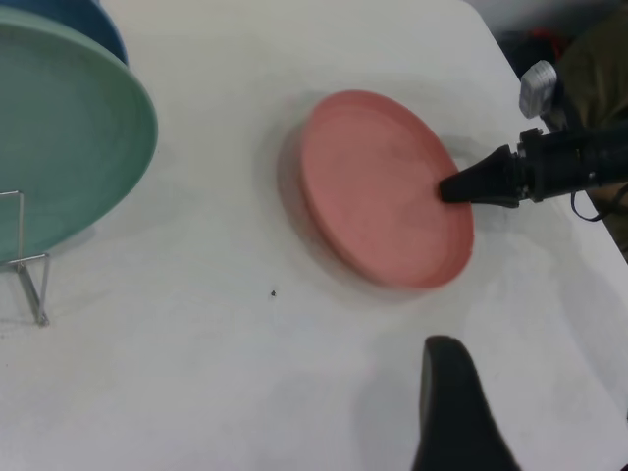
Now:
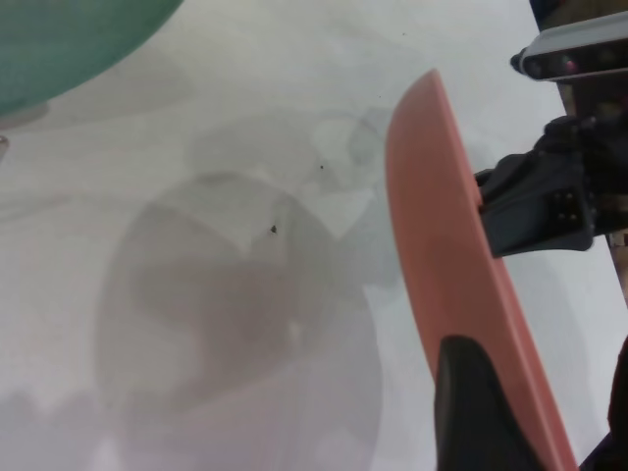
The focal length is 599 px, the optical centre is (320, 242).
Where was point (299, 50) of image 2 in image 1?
[263, 216]
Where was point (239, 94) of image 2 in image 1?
[221, 253]
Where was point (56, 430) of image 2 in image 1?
out of view
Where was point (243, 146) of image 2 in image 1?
[226, 287]
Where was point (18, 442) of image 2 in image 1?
out of view
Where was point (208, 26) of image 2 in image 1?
[196, 213]
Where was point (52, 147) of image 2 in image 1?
[98, 307]
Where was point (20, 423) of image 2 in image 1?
out of view
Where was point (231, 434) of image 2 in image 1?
out of view
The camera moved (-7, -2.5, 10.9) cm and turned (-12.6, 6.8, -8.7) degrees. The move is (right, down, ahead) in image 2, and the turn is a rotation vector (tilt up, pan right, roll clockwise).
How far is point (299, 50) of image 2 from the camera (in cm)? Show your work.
Same point in image 1: (263, 216)
Lens distortion: small
Corrected for the turn = (263, 216) rotated by (12.6, -6.8, 8.7) degrees = (202, 65)
Shift in x = 202 - 299 = -97 px
Pixels from centre = 202 - 320 = -118 px
Depth = (focal length * move right - pixels from centre * move ahead) / shift = (599 * (-7) - (-118) * 10.9) / (-97) = (-4193 - (-1286.2)) / (-97) = -2906.8 / (-97) = 30.0 cm
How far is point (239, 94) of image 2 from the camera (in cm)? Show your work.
Same point in image 1: (221, 253)
Lens distortion: small
Corrected for the turn = (221, 253) rotated by (12.6, -6.8, 8.7) degrees = (153, 97)
Shift in x = 153 - 239 = -86 px
Pixels from centre = 153 - 320 = -167 px
Depth = (focal length * move right - pixels from centre * move ahead) / shift = (599 * (-7) - (-167) * 10.9) / (-86) = (-4193 - (-1820.3)) / (-86) = -2372.7 / (-86) = 27.6 cm
